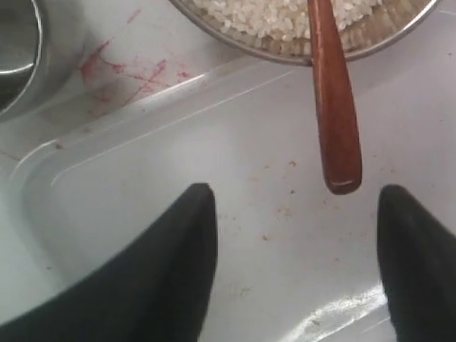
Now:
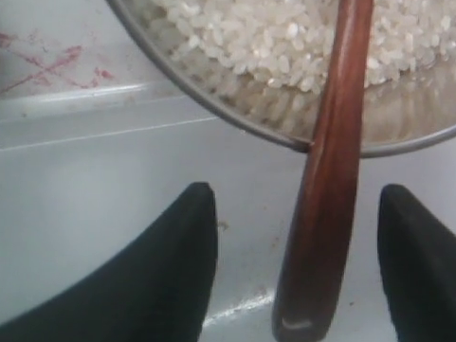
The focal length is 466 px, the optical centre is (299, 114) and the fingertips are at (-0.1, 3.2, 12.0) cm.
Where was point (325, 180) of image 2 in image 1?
[326, 76]
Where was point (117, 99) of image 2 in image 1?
[195, 86]
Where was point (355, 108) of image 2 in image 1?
[330, 28]
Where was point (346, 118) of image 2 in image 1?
[327, 35]
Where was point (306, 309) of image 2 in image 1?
[342, 170]
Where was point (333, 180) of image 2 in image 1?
[330, 75]
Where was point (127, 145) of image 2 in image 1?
[210, 117]
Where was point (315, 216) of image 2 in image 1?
[326, 99]
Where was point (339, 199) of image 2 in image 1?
[339, 86]
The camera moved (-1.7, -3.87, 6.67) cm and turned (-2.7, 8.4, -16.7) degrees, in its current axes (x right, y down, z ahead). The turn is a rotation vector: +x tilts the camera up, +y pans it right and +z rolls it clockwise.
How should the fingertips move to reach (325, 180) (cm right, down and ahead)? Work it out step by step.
In image 1: (326, 76)
Lens distortion: small
Corrected for the turn = (326, 76) rotated by (2.7, -8.4, 16.7) degrees = (272, 54)
Shift in y = 54 - 180 = -126 px
Pixels from centre = 54 - 114 = -60 px
Depth = (focal length * move down - pixels from centre * move ahead) / shift = (466 * (-3.87) - (-60) * 6.67) / (-126) = (-1803.42 - (-400.2)) / (-126) = -1403.22 / (-126) = 11.1 cm
Right of the camera = (x - centre x) * depth / focal length = (325 - 299) * 11.1 / 466 = 0.6 cm
Down from the camera = (y - centre y) * depth / focal length = (180 - 114) * 11.1 / 466 = 1.6 cm
From the fingertips = (right, down, depth) - fingertips = (0.6, 1.6, 11.1) - (-0.1, 3.2, 12.0) = (0.7, -1.6, -0.9) cm
Would closing now pinch that exact spot? no
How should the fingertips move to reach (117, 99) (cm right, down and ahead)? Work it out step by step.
In image 1: (195, 86)
Lens distortion: small
Corrected for the turn = (195, 86) rotated by (2.7, -8.4, 16.7) degrees = (137, 22)
Shift in y = 22 - 99 = -77 px
Pixels from centre = 22 - 114 = -92 px
Depth = (focal length * move down - pixels from centre * move ahead) / shift = (466 * (-3.87) - (-92) * 6.67) / (-77) = (-1803.42 - (-613.64)) / (-77) = -1189.78 / (-77) = 15.5 cm
Right of the camera = (x - centre x) * depth / focal length = (117 - 299) * 15.5 / 466 = -6.1 cm
Down from the camera = (y - centre y) * depth / focal length = (99 - 114) * 15.5 / 466 = -0.5 cm
From the fingertips = (right, down, depth) - fingertips = (-6.1, -0.5, 15.5) - (-0.1, 3.2, 12.0) = (-6.0, -3.7, 3.5) cm
Would closing now pinch that exact spot? no
